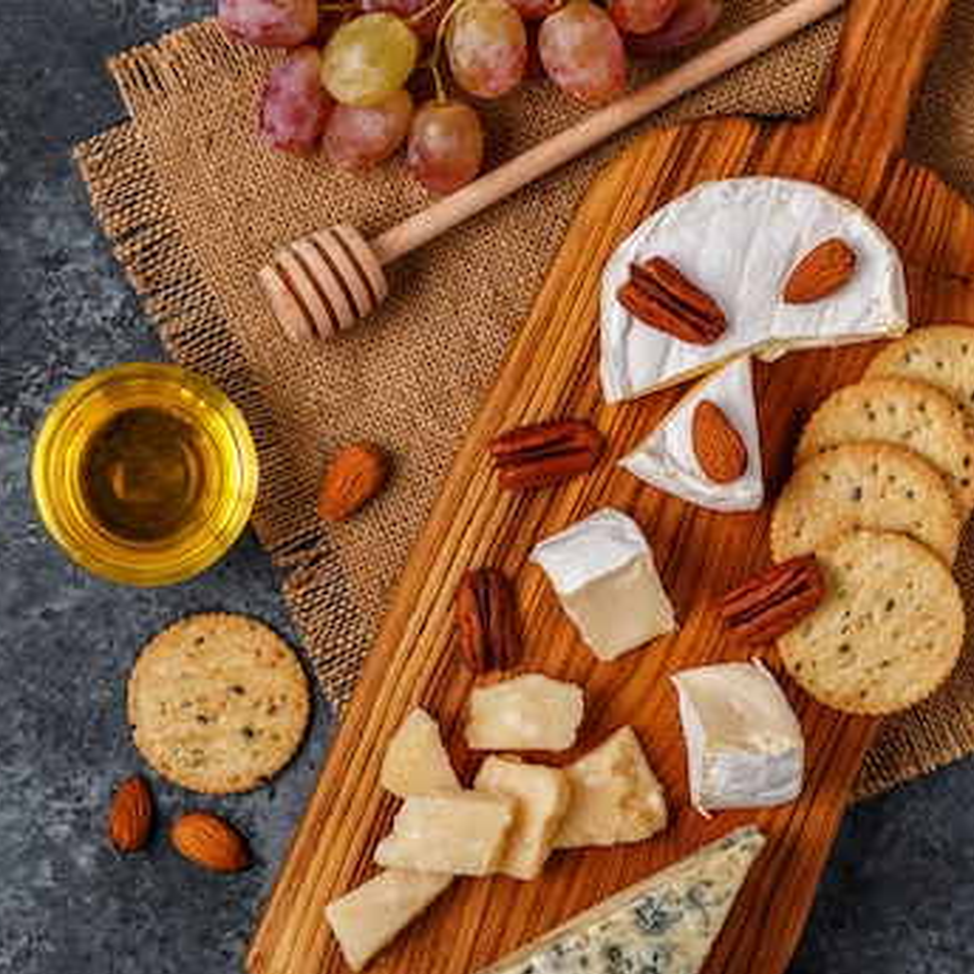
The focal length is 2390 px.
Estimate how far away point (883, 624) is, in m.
0.706
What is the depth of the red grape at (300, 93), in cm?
74.7
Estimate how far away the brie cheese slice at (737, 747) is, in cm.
70.4
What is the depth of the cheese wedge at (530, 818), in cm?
70.4
